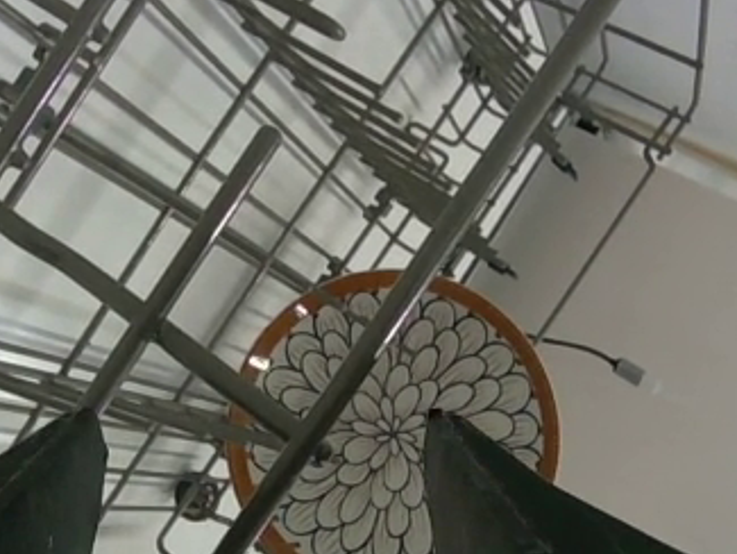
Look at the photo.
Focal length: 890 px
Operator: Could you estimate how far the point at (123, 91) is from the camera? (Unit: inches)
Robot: ~15.0 in
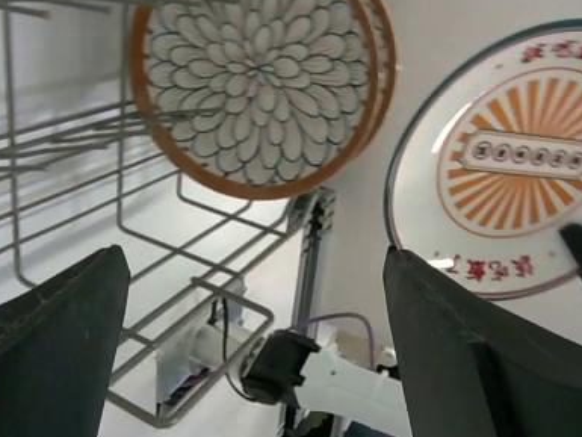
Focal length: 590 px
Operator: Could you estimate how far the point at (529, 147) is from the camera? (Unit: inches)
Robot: ~14.9 in
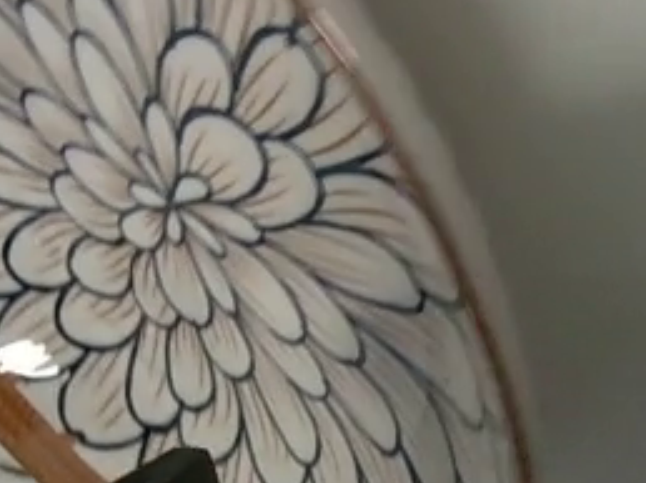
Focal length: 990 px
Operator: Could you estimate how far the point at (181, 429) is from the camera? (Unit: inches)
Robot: ~9.2 in
